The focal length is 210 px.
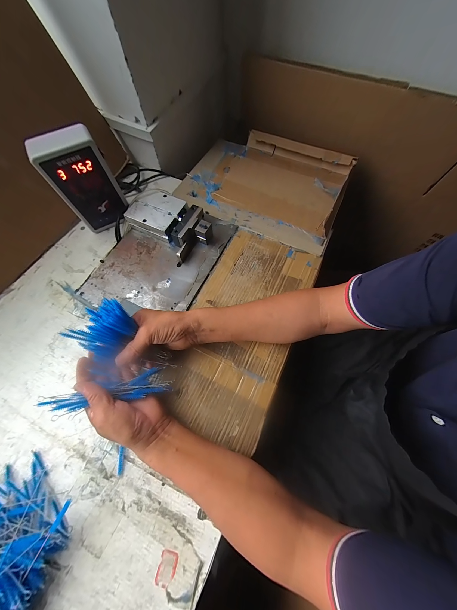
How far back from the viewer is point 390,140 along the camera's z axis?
0.57 m

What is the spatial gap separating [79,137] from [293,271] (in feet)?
1.54

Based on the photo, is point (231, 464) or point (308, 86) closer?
point (231, 464)

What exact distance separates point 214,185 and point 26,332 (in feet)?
1.79

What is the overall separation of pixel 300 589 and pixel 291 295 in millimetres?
358

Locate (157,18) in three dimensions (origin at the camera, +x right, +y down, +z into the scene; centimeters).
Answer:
(-20.3, -81.7, 59.6)

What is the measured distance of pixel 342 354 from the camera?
18.60 inches

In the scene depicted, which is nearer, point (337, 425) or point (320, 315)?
point (320, 315)

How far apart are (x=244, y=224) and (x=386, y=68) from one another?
42.1 centimetres

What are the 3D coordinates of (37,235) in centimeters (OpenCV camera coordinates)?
(-44.5, -16.2, 48.4)

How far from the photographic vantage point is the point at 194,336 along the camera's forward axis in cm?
34.0

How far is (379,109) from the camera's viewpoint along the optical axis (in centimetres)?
51.1

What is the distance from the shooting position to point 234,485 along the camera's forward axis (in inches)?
10.67

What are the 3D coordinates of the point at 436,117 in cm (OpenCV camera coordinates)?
(49.2, -44.2, 49.2)

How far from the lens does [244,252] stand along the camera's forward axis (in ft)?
1.58

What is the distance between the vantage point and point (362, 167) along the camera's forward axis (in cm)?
64.9

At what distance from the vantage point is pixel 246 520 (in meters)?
0.25

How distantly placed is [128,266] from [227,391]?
337mm

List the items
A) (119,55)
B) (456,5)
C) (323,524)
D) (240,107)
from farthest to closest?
(240,107) > (119,55) > (456,5) > (323,524)

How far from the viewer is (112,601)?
0.896 feet

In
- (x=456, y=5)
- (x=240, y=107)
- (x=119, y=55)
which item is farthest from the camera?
(x=240, y=107)

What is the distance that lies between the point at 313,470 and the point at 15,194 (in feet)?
2.72

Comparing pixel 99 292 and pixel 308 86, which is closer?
pixel 99 292
